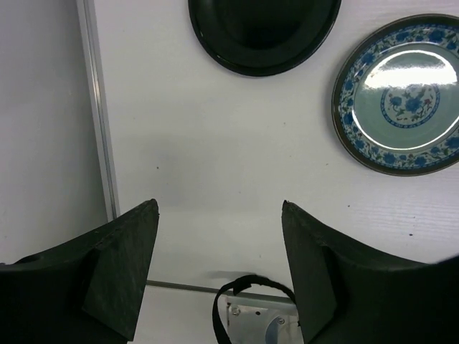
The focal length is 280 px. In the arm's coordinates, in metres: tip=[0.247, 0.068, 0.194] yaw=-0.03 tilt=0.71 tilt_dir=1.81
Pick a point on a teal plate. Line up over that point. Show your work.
Teal plate: pixel (396, 92)
Where the gripper would land: (260, 158)
Gap right in the picture ≈ 0.137 m
Gap up in the picture ≈ 0.071 m
Picture right, in the arm's axes = (cos(yaw), sin(yaw)) = (cos(-0.03), sin(-0.03)) = (1.000, -0.030)
Picture up, in the arm's axes = (-sin(yaw), cos(yaw)) = (0.030, 1.000)
Move = gap right × picture right + gap up × picture up = 0.137 × (1.000, -0.030) + 0.071 × (0.030, 1.000) = (0.139, 0.067) m
Goal = tip + move = (0.247, 0.068) + (0.139, 0.067) = (0.386, 0.135) m
Length of the move = √(0.139² + 0.067²) = 0.154 m
Already lined up (within 0.02 m)? 0.154 ≥ 0.02, so no
